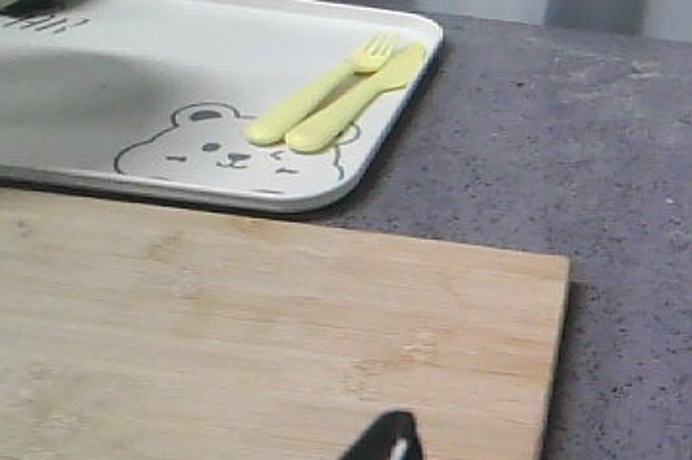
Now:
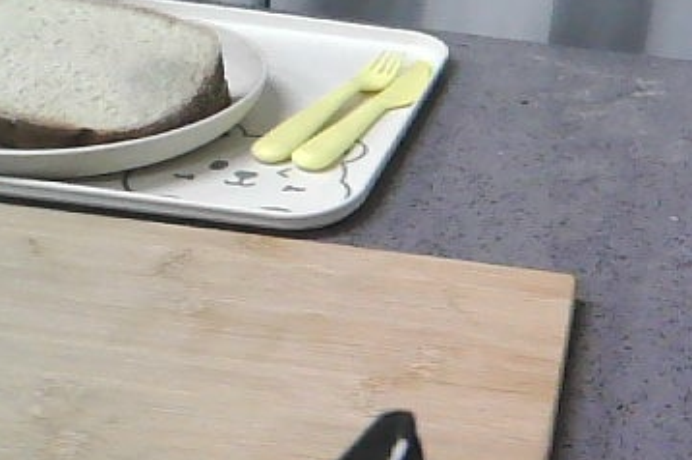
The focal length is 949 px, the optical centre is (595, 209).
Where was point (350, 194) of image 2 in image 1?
[344, 176]
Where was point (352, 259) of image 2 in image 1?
[346, 242]
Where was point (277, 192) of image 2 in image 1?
[269, 174]
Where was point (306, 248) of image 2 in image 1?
[299, 230]
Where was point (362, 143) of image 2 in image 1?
[356, 125]
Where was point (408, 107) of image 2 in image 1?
[403, 89]
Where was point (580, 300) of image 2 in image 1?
[575, 283]
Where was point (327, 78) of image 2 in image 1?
[320, 59]
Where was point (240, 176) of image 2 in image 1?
[232, 159]
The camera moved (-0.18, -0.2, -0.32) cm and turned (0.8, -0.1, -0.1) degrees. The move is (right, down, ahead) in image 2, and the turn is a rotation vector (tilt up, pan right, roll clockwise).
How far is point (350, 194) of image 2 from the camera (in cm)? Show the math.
Same point in image 1: (344, 176)
Lens distortion: small
Corrected for the turn = (344, 176) rotated by (-0.8, 0.1, 0.1) degrees = (346, 189)
Disparity in y = 189 - 194 = -5 px, too small to triangulate
Depth by eye ≈ 50.7 cm
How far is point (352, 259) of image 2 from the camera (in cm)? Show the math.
Same point in image 1: (346, 242)
Lens distortion: small
Corrected for the turn = (346, 242) rotated by (-0.8, 0.1, 0.1) degrees = (348, 255)
Disparity in x = 348 - 352 = -4 px, too small to triangulate
Depth by eye ≈ 42.9 cm
